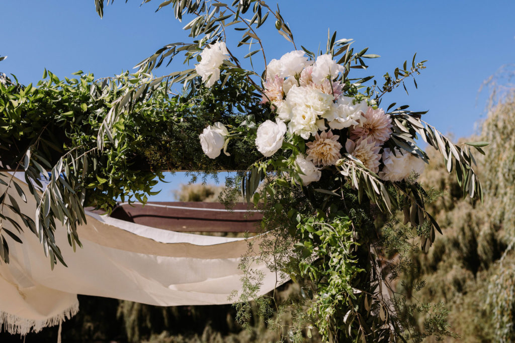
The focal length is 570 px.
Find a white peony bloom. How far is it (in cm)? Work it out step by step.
Location: (306, 110)
Edges: (295, 133), (315, 89)
Span in pixels = √((315 - 295)² + (133 - 89)²) = 48 px
Real span ≈ 11.9 cm
Depth = focal length × real span / span in pixels = 570 × 11.9 / 48 = 141.3 cm
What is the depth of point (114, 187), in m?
1.60
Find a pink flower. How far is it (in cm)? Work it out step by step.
Location: (322, 85)
Edges: (300, 74), (341, 93)
Span in pixels = √((341 - 300)² + (93 - 74)²) = 45 px
Real span ≈ 11.3 cm
Depth = focal length × real span / span in pixels = 570 × 11.3 / 45 = 143.1 cm
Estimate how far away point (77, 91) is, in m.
1.69
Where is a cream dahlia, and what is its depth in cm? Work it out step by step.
Location: (372, 126)
Edges: (350, 133), (391, 121)
Span in pixels = √((391 - 350)² + (133 - 121)²) = 43 px
Real span ≈ 10.6 cm
Depth = focal length × real span / span in pixels = 570 × 10.6 / 43 = 140.5 cm
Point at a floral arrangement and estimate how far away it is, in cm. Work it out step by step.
Location: (315, 120)
Edges: (195, 68), (424, 167)
Span in pixels = √((424 - 195)² + (167 - 68)²) = 249 px
Real span ≈ 61.8 cm
Depth = focal length × real span / span in pixels = 570 × 61.8 / 249 = 141.5 cm
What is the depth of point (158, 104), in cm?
158.9
